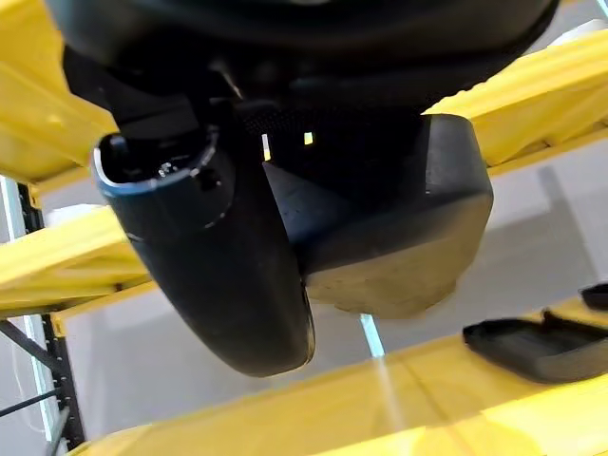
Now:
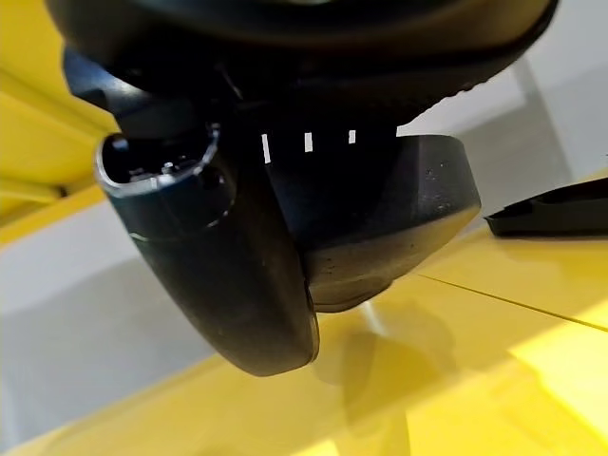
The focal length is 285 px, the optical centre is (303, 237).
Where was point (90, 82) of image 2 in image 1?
on the gripper
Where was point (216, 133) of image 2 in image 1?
on the gripper
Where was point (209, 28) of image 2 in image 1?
on the gripper
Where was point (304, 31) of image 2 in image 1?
on the gripper
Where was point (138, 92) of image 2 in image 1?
on the gripper
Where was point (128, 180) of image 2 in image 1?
on the gripper
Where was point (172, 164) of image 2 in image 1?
on the gripper
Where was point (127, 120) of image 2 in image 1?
on the gripper
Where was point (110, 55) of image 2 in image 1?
on the gripper
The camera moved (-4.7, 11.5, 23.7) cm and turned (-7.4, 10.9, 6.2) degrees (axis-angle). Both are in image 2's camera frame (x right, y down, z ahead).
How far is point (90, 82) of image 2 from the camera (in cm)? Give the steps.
Match in image 1: it moves with the camera, so can't triangulate
Estimated depth ~ 4.3 cm
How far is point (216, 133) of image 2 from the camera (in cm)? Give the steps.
Match in image 1: it moves with the camera, so can't triangulate
Estimated depth ~ 5.2 cm
